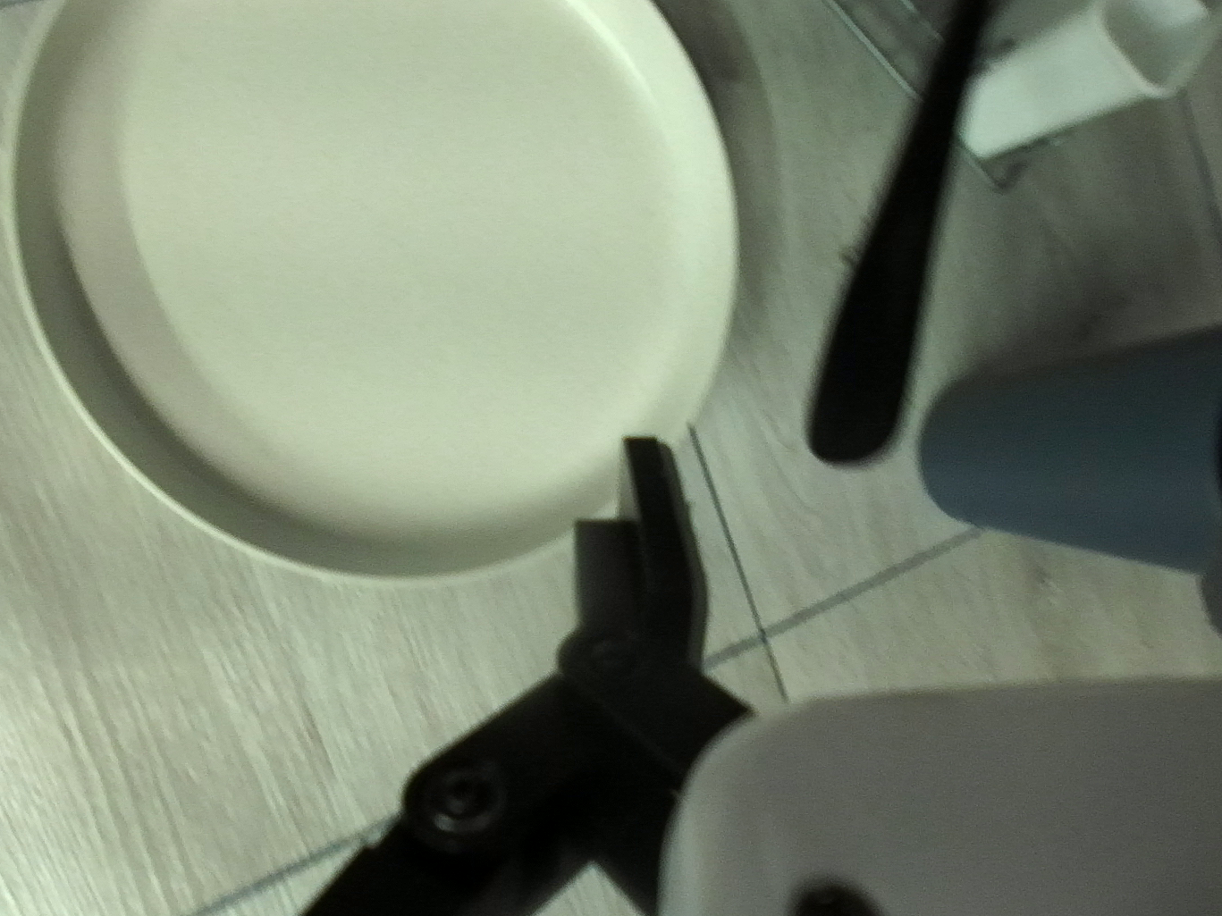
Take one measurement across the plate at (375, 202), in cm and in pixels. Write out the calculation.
Actual size ≈ 24.7 cm
Edges: (27, 288), (733, 288)
Size in pixels = 733 - 27 = 706 px
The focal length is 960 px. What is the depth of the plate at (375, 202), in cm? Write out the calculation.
Depth = focal length × actual size / size in pixels = 960 × 24.7 / 706 = 33.6 cm
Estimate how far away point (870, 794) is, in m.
0.075
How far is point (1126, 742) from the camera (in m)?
0.079
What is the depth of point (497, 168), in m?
0.366
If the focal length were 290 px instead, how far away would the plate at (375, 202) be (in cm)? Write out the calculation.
Depth = focal length × actual size / size in pixels = 290 × 24.7 / 706 = 10.1 cm
